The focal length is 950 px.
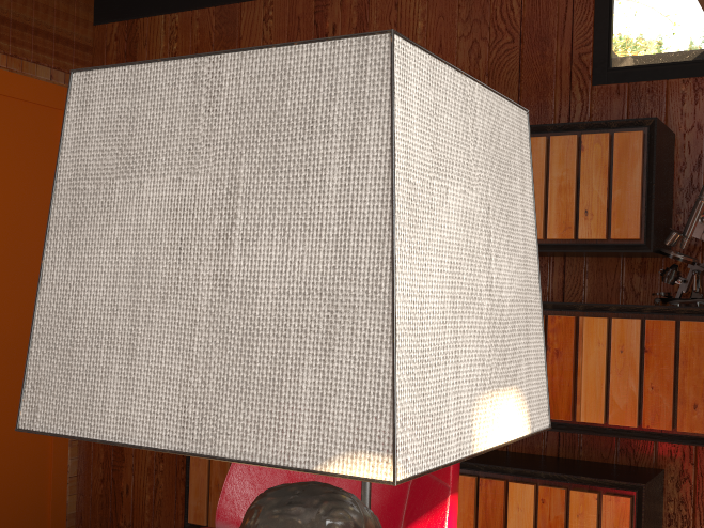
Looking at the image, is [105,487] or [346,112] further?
[105,487]

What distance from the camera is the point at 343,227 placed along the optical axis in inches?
23.2

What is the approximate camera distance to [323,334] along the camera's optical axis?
586 millimetres

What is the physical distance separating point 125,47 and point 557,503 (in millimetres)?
2647

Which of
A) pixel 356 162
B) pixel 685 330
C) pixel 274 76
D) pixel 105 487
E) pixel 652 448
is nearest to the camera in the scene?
pixel 356 162

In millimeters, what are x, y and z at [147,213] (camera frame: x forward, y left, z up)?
(665, 144, 36)

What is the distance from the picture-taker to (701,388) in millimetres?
2670

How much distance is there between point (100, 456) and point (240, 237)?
373 centimetres

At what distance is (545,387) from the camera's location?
825mm

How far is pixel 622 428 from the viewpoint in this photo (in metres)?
2.79

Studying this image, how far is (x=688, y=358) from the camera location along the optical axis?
8.82 feet

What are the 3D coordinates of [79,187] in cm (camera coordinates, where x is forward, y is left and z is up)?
(70, 20, 6)

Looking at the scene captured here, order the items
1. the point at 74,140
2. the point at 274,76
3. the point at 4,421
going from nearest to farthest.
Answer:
1. the point at 274,76
2. the point at 74,140
3. the point at 4,421

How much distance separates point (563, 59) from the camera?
3221 mm

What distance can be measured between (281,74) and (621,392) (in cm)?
235

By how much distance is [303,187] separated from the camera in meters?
0.61

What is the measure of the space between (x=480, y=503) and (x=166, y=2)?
246cm

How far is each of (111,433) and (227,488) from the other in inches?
65.4

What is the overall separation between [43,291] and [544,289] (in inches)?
105

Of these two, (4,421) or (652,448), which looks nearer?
(652,448)

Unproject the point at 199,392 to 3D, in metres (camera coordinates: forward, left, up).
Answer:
(0.62, 0.10, -0.09)

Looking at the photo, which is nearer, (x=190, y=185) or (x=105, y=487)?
(x=190, y=185)

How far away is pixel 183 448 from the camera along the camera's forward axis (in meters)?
0.63
